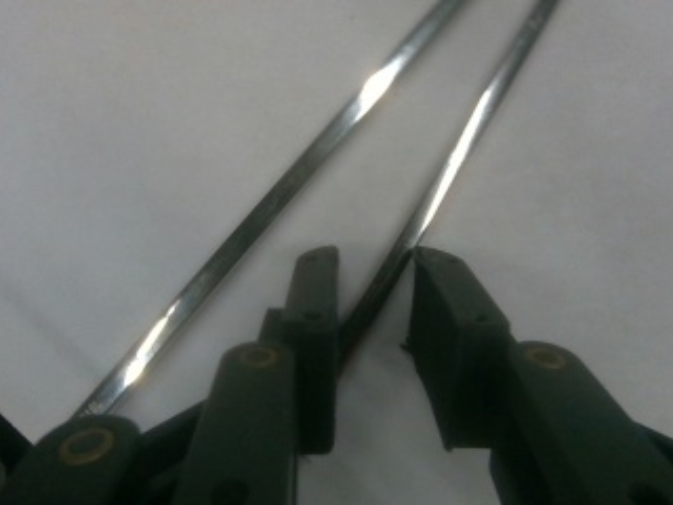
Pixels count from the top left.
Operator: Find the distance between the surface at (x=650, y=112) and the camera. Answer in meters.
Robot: Roughly 0.107 m
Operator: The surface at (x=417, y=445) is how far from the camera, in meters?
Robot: Roughly 0.113 m
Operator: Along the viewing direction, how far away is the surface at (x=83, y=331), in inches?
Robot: Roughly 4.4 in
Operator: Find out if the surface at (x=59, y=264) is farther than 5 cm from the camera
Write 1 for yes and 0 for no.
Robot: 1
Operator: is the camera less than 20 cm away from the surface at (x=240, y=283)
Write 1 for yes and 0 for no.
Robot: 1
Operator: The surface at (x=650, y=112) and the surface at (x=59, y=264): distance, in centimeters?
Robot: Roughly 14.6 cm
